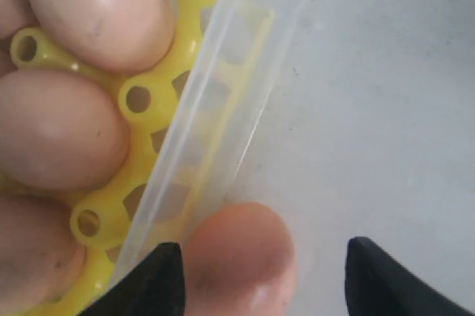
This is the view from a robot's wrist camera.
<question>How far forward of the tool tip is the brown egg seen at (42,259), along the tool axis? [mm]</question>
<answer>18 mm.</answer>
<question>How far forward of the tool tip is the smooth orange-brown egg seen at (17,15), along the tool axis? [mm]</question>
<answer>47 mm.</answer>
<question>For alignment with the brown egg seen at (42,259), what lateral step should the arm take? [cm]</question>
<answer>7.6 cm left.</answer>
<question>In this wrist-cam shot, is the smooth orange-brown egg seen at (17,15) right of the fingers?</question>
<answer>No.</answer>
